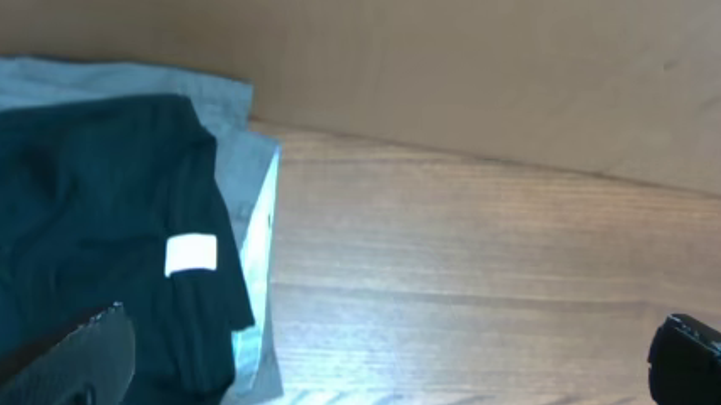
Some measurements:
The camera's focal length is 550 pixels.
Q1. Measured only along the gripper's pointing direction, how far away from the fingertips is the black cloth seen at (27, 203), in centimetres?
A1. 22.9

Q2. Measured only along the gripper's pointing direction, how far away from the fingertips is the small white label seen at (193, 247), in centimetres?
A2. 24.0

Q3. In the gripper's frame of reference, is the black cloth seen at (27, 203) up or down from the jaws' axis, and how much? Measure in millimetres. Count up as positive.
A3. -122

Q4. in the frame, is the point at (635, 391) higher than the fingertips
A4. no

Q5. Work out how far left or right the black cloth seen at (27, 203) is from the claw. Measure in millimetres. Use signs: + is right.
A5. -241

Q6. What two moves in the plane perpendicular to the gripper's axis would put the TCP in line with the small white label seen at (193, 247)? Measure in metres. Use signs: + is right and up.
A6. -0.142, -0.165

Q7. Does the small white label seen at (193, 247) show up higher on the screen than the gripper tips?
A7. yes

